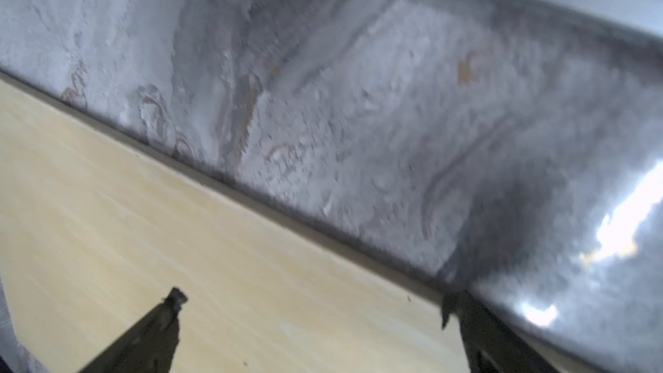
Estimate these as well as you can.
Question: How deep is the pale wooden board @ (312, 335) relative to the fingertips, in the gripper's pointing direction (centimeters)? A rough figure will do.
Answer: 2

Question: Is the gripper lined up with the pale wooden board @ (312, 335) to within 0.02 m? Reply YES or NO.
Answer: NO

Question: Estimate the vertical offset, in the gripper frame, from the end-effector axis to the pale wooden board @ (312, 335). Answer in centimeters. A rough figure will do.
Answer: 4 down

